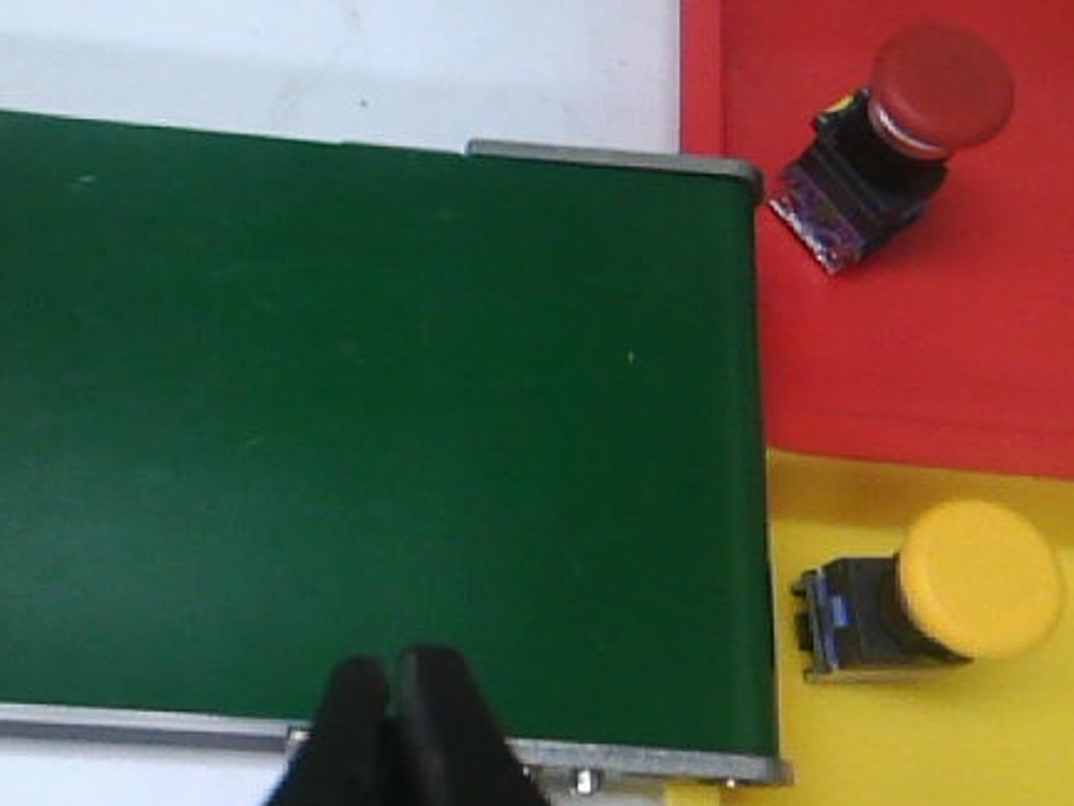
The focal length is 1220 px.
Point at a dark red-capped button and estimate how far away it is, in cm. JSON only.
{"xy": [941, 85], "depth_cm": 32.4}
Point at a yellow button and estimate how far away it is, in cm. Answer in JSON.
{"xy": [980, 571], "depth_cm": 28.0}
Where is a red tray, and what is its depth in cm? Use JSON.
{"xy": [1018, 336], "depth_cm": 38.8}
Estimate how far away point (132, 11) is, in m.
0.406
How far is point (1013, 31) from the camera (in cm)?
43.2
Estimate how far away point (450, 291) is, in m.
0.302
